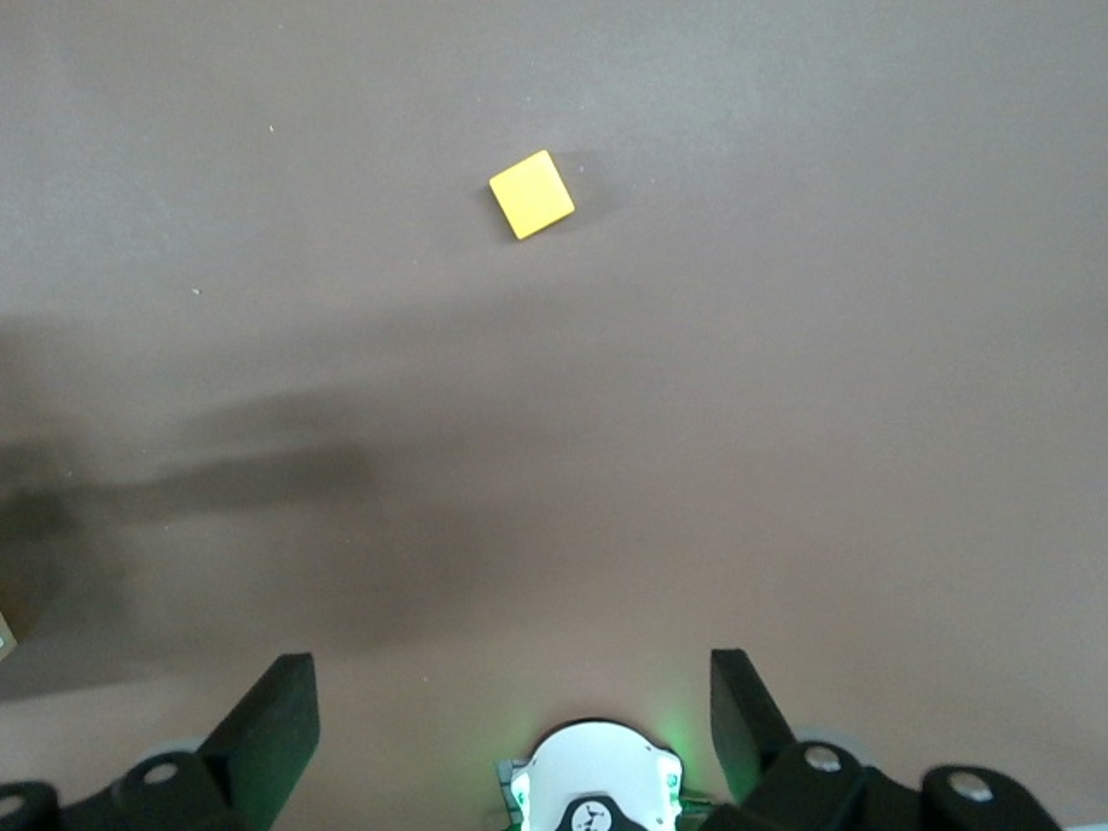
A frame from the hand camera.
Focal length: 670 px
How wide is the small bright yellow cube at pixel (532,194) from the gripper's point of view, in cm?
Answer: about 5.0 centimetres
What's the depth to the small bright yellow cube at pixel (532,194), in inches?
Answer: about 20.1 inches
